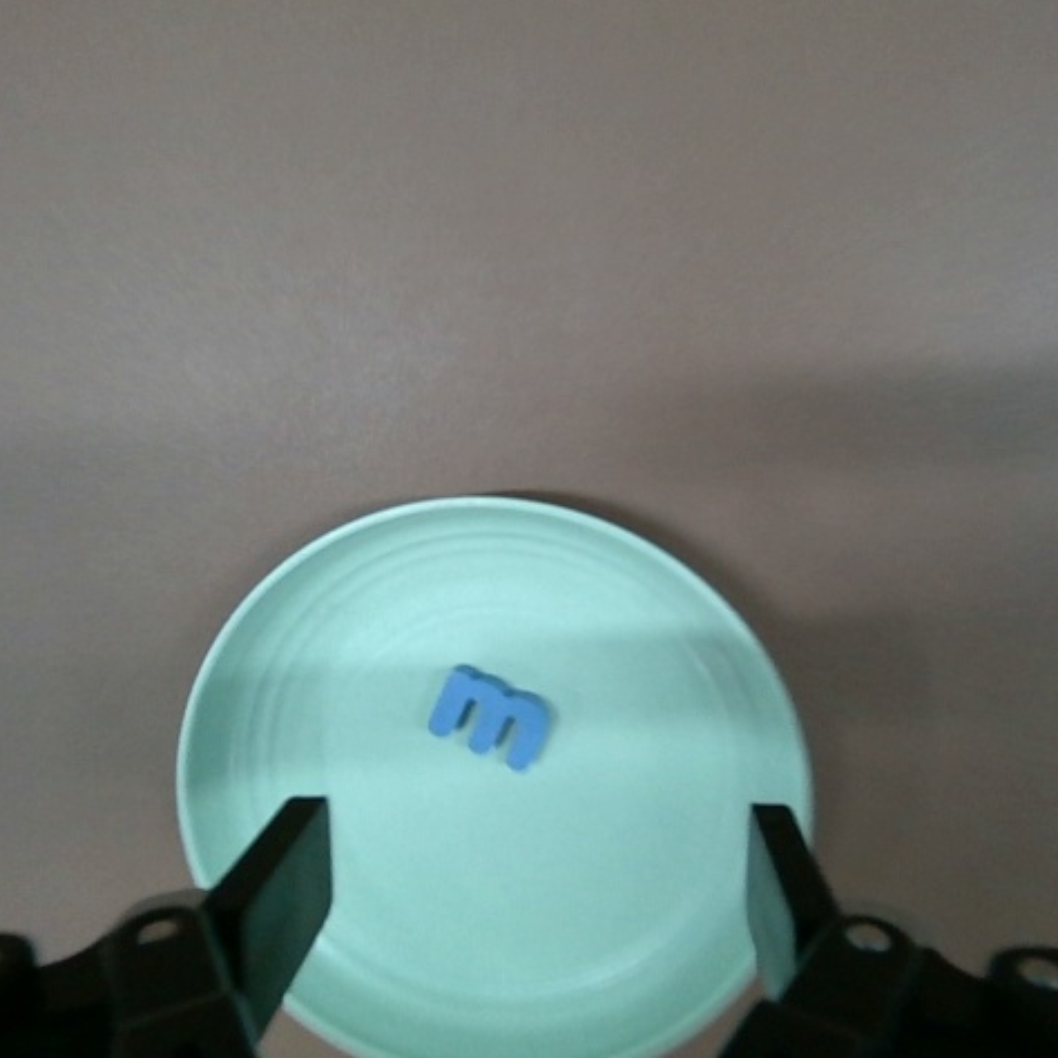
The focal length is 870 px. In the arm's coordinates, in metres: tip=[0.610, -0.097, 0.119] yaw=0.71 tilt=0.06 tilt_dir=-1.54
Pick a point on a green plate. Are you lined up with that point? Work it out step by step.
Green plate: pixel (545, 911)
Spot straight below the gripper: (576, 670)
Gap right in the image: about -0.013 m
Gap up in the image: about -0.088 m
Image right, in the arm's axes = (cos(yaw), sin(yaw)) = (cos(0.71), sin(0.71)) = (0.758, 0.652)
Image up, in the arm's axes = (-sin(yaw), cos(yaw)) = (-0.652, 0.758)
Move = gap right * image right + gap up * image up = -0.013 * (0.758, 0.652) + (-0.088) * (-0.652, 0.758) = (0.048, -0.075) m
Target = tip + move = (0.610, -0.097) + (0.048, -0.075) = (0.658, -0.172) m
Distance to move = sqrt(0.048^2 + (-0.075)^2) = 0.089 m
Lined up (within 0.02 m)? 0.089 >= 0.02, so no
